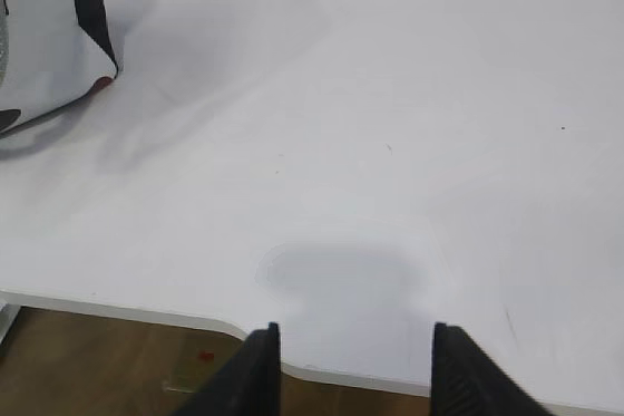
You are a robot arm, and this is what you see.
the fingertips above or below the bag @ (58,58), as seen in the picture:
Below.
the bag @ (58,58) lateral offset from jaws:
Left by 0.218 m.
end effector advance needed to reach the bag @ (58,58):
0.349 m.
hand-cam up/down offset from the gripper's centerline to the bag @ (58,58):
Up by 0.030 m.
